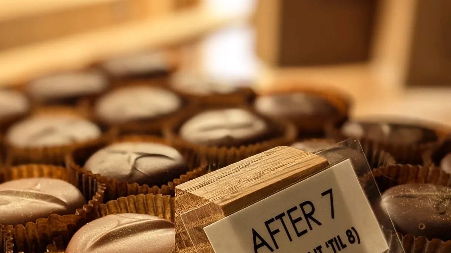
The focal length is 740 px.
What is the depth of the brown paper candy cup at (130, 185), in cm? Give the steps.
Edges: (69, 167), (202, 156)
Physical span ≈ 3.9 cm
Span in pixels = √((202 − 69)² + (167 − 156)²) = 133 px
Distance = focal length × physical span / span in pixels = 740 × 3.9 / 133 = 21.7 cm
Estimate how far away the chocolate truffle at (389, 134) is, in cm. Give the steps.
Edges: (342, 128), (438, 136)
Physical span ≈ 3.3 cm
Span in pixels = √((438 − 342)² + (136 − 128)²) = 96 px
Distance = focal length × physical span / span in pixels = 740 × 3.3 / 96 = 25.4 cm
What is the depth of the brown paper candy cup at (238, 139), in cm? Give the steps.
Edges: (164, 132), (296, 135)
Physical span ≈ 4.3 cm
Span in pixels = √((296 − 164)² + (135 − 132)²) = 132 px
Distance = focal length × physical span / span in pixels = 740 × 4.3 / 132 = 24.1 cm
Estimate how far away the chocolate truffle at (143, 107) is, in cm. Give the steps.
Edges: (95, 111), (179, 98)
Physical span ≈ 3.3 cm
Span in pixels = √((179 − 95)² + (111 − 98)²) = 85 px
Distance = focal length × physical span / span in pixels = 740 × 3.3 / 85 = 28.7 cm
